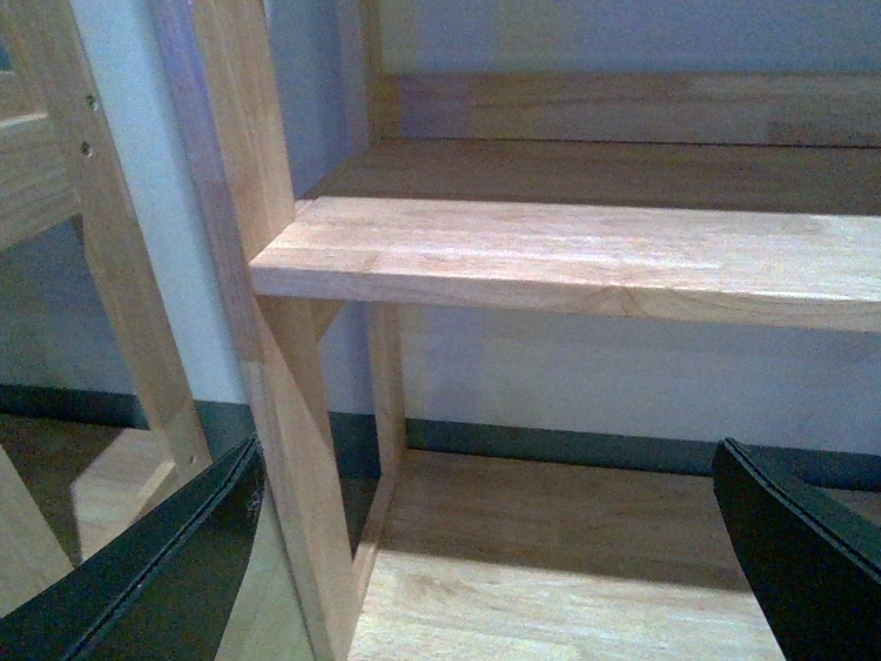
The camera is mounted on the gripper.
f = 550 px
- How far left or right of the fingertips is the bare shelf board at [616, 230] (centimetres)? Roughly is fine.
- Right: 9 cm.
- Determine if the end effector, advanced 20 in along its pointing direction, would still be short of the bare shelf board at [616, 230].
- No.
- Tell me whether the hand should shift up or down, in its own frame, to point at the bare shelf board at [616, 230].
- Down.
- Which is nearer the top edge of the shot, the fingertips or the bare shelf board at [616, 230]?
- The bare shelf board at [616, 230].
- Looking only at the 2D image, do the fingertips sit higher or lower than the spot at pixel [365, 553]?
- Higher.
